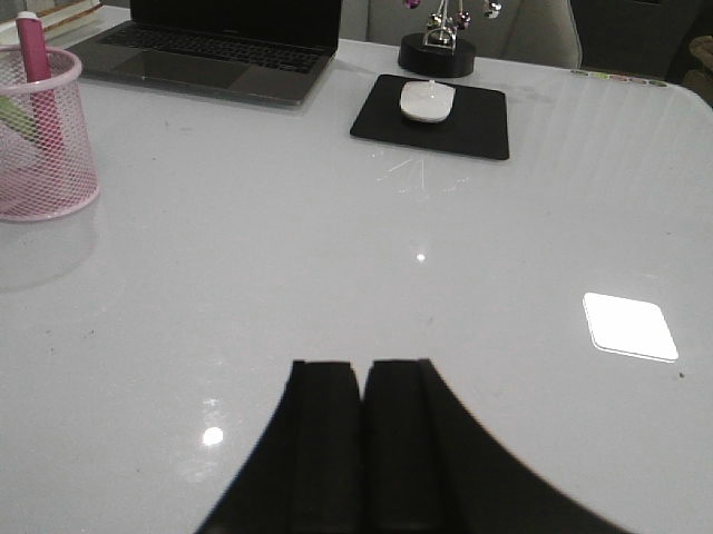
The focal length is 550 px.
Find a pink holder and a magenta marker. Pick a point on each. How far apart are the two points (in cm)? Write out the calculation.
Pink holder: at (39, 155), depth ≈ 37.7 cm
Magenta marker: at (37, 68), depth ≈ 39.3 cm
Gap across the image ≈ 6.5 cm
Depth gap = 39.3 - 37.7 = 1.6 cm
Total distance = √(gap across the image² + depth gap²) = √(6.5² + 1.6²) = 6.7 cm
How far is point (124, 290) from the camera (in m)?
0.347
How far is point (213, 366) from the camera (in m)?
0.304
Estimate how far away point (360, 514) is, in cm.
7.6
